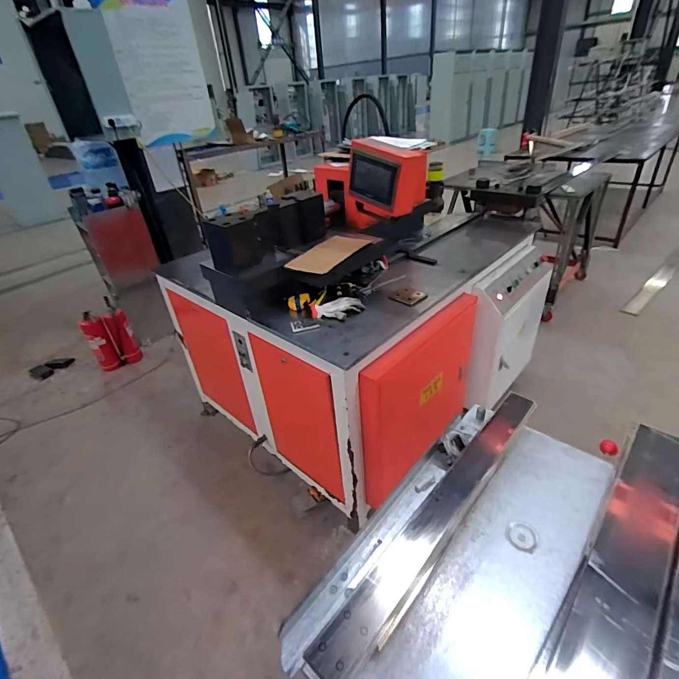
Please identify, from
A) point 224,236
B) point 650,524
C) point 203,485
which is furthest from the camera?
point 203,485

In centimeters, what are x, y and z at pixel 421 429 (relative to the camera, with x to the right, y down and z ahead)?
(33.7, 36.7, 157.7)

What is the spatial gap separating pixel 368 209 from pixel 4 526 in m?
2.10

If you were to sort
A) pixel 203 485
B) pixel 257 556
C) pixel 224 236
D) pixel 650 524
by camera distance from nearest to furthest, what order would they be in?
pixel 650 524, pixel 224 236, pixel 257 556, pixel 203 485

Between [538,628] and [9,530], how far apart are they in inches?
83.99

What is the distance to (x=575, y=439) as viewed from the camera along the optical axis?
1706 millimetres

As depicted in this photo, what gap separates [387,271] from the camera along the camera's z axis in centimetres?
159.3

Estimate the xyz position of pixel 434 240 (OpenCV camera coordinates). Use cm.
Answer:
(45.9, -48.0, 185.8)

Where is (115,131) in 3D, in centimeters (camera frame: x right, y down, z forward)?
(-132.7, -122.8, 227.8)

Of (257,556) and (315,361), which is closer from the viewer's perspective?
(315,361)

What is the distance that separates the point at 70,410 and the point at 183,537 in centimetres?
127.3

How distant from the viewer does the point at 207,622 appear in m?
1.29

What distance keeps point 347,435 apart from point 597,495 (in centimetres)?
69.2

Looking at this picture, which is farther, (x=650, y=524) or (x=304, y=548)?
(x=304, y=548)

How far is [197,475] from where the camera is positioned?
1.89 m

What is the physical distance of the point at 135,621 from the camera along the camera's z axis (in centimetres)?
137.4

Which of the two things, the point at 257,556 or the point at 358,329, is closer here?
the point at 358,329

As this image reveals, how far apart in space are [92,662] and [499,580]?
57.91 inches

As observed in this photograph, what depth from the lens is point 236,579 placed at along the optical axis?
1.49 m

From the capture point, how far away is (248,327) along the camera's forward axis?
1381 mm

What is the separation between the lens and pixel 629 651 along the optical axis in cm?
52.3

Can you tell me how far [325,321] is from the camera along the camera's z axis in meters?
1.28

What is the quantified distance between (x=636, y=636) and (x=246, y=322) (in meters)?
1.21
